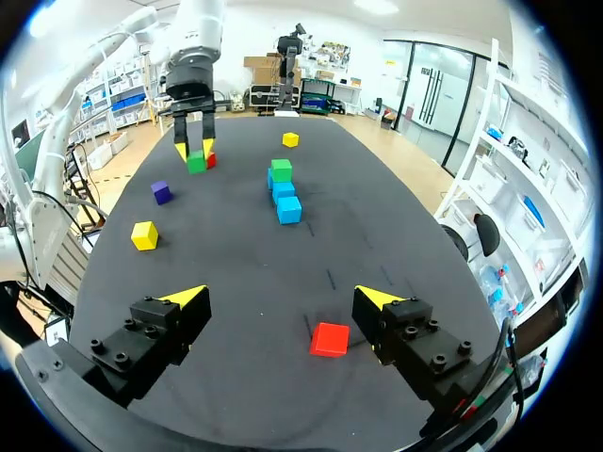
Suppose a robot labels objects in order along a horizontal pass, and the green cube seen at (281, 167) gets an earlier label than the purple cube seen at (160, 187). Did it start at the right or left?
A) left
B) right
B

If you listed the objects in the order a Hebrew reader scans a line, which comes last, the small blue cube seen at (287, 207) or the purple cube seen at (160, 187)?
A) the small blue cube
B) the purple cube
B

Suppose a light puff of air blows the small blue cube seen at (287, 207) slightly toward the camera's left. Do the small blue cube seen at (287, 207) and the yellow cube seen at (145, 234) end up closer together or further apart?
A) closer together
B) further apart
A

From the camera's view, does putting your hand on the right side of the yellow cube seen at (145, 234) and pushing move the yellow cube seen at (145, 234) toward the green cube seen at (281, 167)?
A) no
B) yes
A

